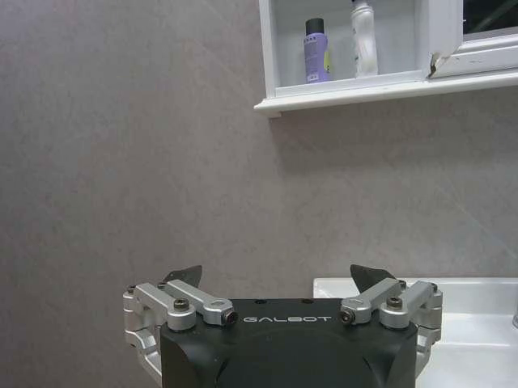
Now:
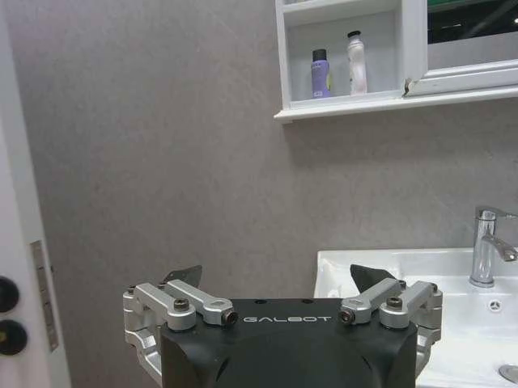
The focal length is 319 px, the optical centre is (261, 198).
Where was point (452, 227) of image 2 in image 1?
[488, 251]
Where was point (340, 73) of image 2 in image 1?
[342, 52]
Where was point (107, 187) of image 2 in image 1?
[59, 197]
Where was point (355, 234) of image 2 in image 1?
[361, 257]
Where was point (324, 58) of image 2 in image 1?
[321, 30]
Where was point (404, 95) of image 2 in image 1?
[429, 77]
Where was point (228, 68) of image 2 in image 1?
[201, 48]
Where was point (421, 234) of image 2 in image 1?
[446, 259]
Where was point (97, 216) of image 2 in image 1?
[48, 230]
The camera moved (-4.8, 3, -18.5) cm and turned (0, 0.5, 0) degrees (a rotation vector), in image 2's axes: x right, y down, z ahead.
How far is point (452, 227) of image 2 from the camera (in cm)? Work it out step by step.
Match in image 1: (488, 251)
Lens distortion: small
With the camera's turn undone = (488, 251) rotated by (0, -0.5, 0) degrees = (484, 251)
Disparity in x = 484 − 452 = 32 px
Pixels from centre = 484 − 261 = 223 px
Depth = (focal length × move right − pixels from centre × move ahead) / disparity = (319 × (-4.8) − 223 × (-18.5)) / 32 = (-1531.2 − (-4125.5)) / 32 = 2594.3 / 32 = 81.1 cm
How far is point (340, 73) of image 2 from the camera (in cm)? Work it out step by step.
Match in image 1: (342, 52)
Lens distortion: small
With the camera's turn undone = (342, 52) rotated by (0, -0.5, 0) degrees = (339, 52)
Disparity in y = 52 − 73 = -21 px
Pixels from centre = 52 − 198 = -146 px
Depth = (focal length × move down − pixels from centre × move ahead) / disparity = (319 × 3 − (-146) × (-18.5)) / (-21) = (957 − 2701) / (-21) = -1744 / (-21) = 83.0 cm
